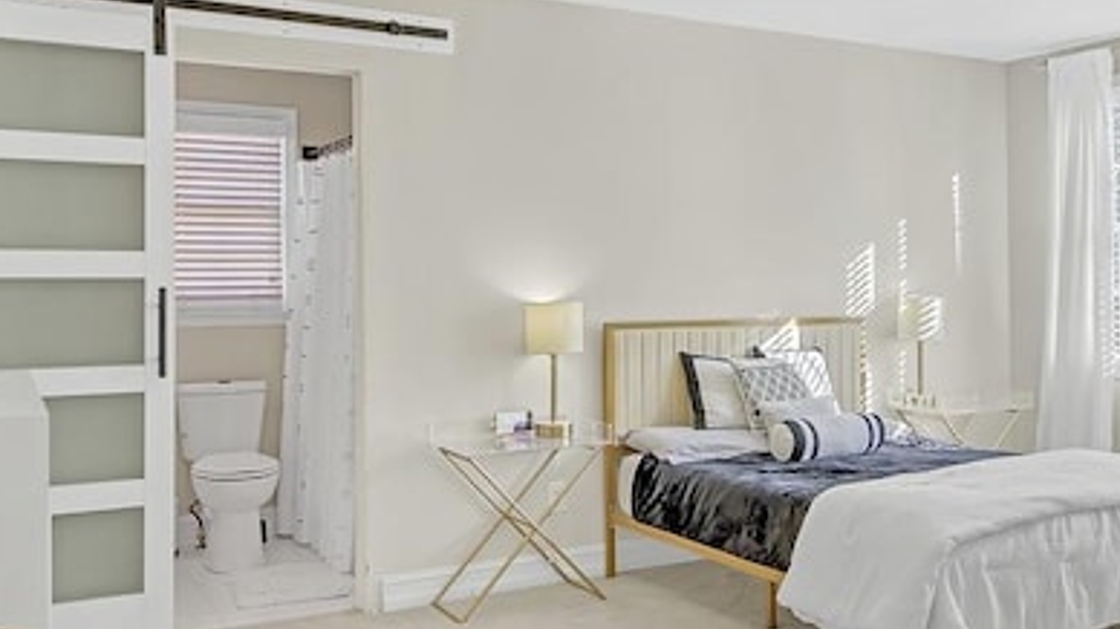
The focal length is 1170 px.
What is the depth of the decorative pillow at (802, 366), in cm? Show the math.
Endpoints: (757, 348), (834, 397)
Physical size ~ 42.7 cm
Size in pixels = sqrt((834 - 757)**2 + (397 - 348)**2) = 91 px
Depth = focal length * physical size / size in pixels = 1170 * 42.7 / 91 = 549.0 cm
